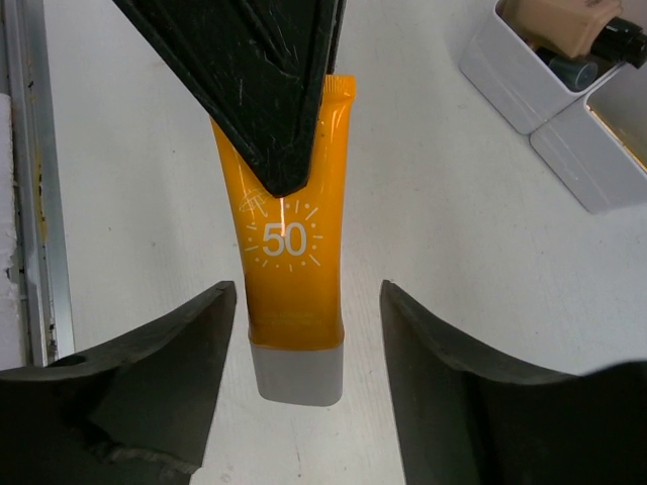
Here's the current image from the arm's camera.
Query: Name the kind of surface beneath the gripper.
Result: It is a plain, whitish flat surface with some small marks on it.
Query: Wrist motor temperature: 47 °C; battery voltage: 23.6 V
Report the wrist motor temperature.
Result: The wrist motor temperature is 47 °C.
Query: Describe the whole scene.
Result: An orange tube with a grey cap and the number 50 on it lies on a whitish surface, with black gripper parts around it. In the upper right corner are pale containers, one of which holds a beige bottle with a black cap.
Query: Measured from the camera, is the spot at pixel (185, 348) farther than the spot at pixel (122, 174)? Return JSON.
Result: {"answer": false}
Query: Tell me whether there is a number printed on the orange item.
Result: Yes, there is.
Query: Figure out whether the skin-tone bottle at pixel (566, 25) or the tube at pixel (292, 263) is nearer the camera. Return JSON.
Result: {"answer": "tube"}
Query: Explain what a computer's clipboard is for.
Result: It temporarily holds copied or cut data so that it can be pasted somewhere else.
